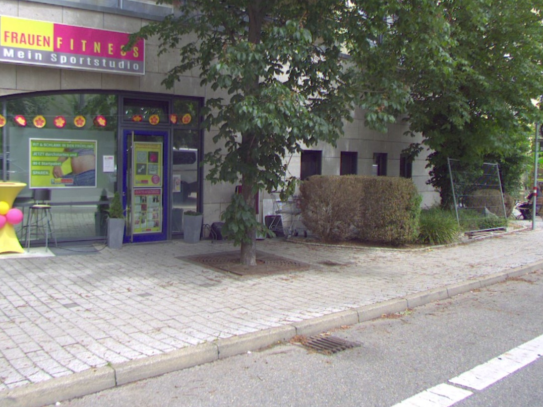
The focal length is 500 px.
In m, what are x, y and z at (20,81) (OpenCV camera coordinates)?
(-4.33, -2.03, 8.15)

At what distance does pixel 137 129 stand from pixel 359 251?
4.87 metres

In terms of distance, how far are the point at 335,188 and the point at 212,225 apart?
2.69 meters

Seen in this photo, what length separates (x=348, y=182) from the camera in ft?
34.6

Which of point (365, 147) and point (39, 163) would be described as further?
point (365, 147)

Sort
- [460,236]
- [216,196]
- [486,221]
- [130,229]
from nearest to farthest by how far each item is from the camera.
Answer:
[130,229]
[216,196]
[460,236]
[486,221]

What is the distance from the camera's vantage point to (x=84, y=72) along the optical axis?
8.72 meters

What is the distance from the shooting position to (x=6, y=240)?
7.89 m

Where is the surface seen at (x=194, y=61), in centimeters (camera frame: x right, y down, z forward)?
(-129, -229, 821)

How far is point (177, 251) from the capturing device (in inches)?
351

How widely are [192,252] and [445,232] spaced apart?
604 cm

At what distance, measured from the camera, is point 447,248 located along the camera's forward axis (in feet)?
36.3

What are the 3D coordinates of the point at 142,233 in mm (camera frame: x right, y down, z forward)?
(-2576, 592, 9813)

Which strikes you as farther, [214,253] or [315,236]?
[315,236]

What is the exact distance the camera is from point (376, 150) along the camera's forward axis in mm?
14847

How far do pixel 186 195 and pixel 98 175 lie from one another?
197 centimetres

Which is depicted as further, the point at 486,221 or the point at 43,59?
the point at 486,221

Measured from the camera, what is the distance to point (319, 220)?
35.3ft

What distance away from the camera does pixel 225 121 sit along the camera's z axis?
7149mm

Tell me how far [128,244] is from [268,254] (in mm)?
2655

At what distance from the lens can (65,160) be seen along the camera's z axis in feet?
29.1

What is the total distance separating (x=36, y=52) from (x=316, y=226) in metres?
6.40

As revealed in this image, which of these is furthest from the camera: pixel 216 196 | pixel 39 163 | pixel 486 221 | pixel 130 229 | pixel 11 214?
pixel 486 221
